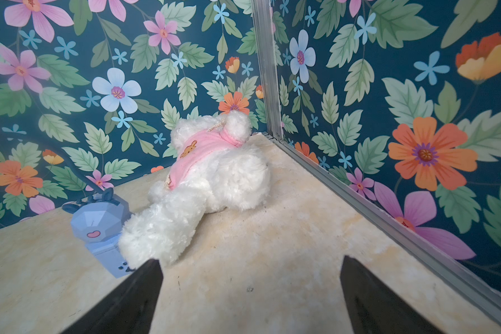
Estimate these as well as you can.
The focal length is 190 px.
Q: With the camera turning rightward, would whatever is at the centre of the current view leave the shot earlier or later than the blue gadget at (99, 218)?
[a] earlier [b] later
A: b
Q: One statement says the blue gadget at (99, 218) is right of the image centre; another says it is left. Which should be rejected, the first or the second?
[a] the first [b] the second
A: a
